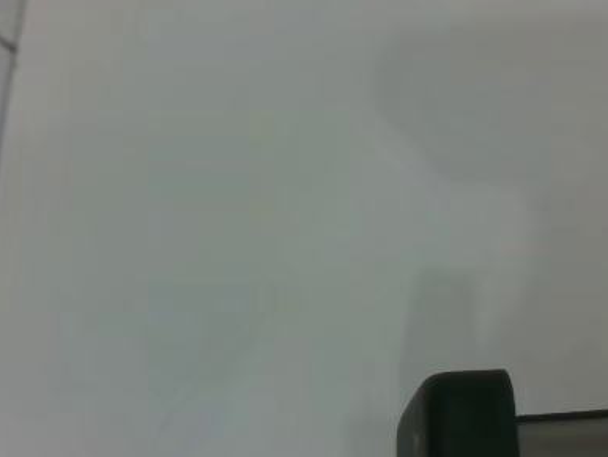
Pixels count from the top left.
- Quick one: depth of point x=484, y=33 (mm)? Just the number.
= 344
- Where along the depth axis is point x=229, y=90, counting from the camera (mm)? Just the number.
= 389
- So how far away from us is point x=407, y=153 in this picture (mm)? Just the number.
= 341
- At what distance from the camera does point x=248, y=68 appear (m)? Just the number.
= 0.388
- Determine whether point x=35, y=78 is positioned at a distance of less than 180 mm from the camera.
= no
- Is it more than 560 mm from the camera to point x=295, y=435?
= no
